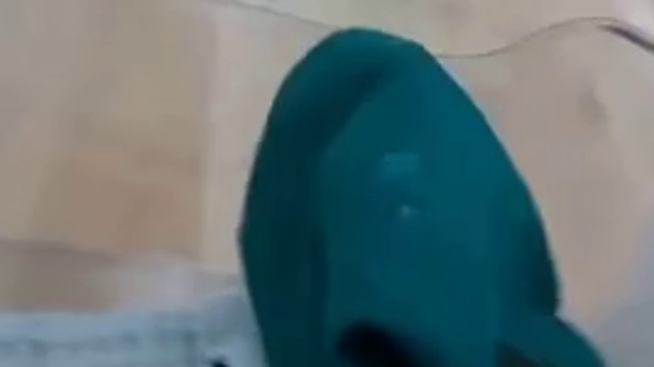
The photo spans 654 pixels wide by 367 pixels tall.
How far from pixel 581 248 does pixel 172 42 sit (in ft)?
0.578

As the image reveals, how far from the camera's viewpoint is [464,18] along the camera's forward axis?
403 mm

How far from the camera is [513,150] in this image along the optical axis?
0.330 m

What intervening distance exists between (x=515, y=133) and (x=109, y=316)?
19.7cm

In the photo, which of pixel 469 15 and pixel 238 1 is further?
pixel 469 15

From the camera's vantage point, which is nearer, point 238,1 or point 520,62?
point 238,1

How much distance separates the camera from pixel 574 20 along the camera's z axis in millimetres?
443

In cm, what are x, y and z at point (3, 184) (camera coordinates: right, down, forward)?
(-9.4, 0.1, 24.0)

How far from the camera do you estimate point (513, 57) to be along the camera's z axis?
1.279 feet

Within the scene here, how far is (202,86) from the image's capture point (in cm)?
30.1

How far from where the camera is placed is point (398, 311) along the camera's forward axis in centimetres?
8.4

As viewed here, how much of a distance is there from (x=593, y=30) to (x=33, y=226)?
0.331 meters

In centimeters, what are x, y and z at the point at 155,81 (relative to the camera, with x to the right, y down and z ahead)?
(-6.1, -3.6, 29.6)

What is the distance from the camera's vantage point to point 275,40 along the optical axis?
337mm

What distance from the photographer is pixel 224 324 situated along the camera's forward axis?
0.722 ft

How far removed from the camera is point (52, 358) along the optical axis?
0.663ft

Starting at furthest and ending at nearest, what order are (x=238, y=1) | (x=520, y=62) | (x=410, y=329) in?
(x=520, y=62) → (x=238, y=1) → (x=410, y=329)

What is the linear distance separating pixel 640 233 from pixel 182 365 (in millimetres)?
198

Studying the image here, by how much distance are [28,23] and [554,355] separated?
0.252 meters

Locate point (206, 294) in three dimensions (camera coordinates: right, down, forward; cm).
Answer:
(-3.4, 3.2, 22.9)

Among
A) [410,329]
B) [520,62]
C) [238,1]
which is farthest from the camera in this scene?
[520,62]

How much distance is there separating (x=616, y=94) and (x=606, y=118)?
28mm
